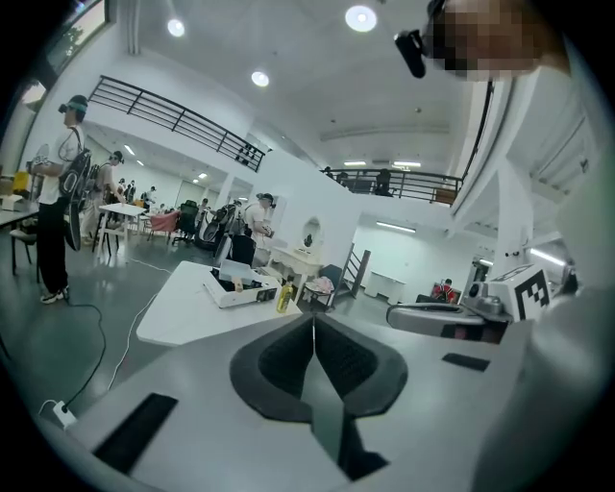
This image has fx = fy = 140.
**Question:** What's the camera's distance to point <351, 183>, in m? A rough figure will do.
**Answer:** 4.5 metres

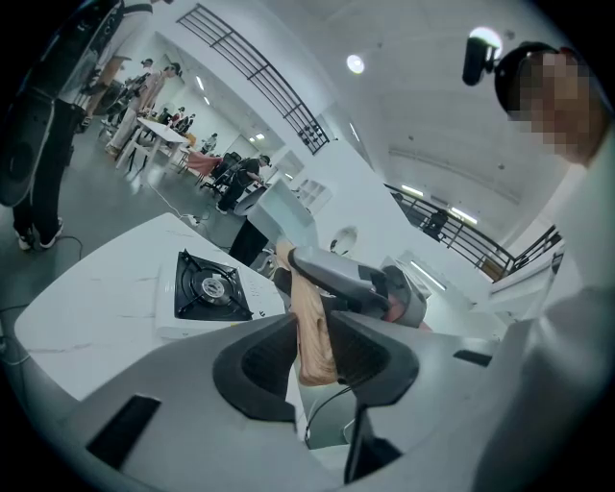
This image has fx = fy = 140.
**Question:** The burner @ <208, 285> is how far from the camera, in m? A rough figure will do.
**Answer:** 0.4 metres

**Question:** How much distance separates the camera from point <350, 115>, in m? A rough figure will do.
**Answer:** 4.1 metres

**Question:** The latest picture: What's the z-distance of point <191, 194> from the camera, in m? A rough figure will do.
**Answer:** 2.3 metres

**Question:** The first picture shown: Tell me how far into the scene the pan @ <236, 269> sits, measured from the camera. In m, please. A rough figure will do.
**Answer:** 0.7 metres

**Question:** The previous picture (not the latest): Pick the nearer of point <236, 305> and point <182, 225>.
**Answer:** point <236, 305>

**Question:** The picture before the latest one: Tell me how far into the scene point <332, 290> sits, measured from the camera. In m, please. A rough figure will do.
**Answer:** 2.3 metres

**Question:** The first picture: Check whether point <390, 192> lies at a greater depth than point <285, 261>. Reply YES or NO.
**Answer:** YES

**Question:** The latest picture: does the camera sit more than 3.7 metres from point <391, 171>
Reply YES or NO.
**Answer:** YES

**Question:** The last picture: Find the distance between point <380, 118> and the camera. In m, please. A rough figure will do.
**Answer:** 4.0 metres

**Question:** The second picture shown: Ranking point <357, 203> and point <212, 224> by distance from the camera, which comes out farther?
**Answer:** point <357, 203>

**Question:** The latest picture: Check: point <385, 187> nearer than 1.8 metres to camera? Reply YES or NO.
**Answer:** NO

